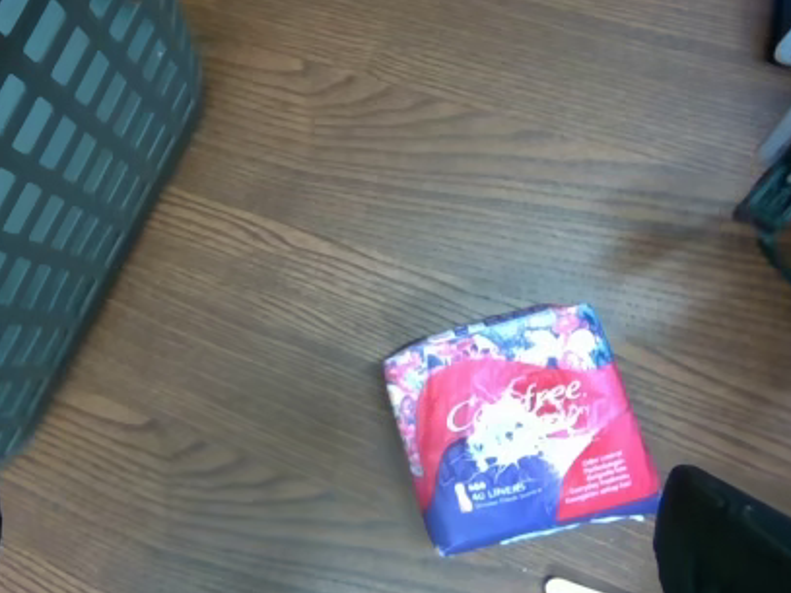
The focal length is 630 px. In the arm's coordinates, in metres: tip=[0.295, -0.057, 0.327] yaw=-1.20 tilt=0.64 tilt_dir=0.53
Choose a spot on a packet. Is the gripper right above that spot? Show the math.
Packet: at (506, 393)
Where the gripper would land: (372, 414)
Error right in the image ≈ 0.078 m
Error up in the image ≈ 0.015 m
Image right, in the arm's axes = (cos(yaw), sin(yaw)) = (cos(-1.20), sin(-1.20)) = (0.362, -0.932)
Image up, in the arm's axes = (-sin(yaw), cos(yaw)) = (0.932, 0.362)
Move = error right * image right + error up * image up = 0.078 * (0.362, -0.932) + 0.015 * (0.932, 0.362) = (0.042, -0.067) m
New position = tip + move = (0.295, -0.057) + (0.042, -0.067) = (0.337, -0.124) m
Length of the move = sqrt(0.042^2 + (-0.067)^2) = 0.079 m
Lined up (within 0.02 m)? 0.079 >= 0.02, so no
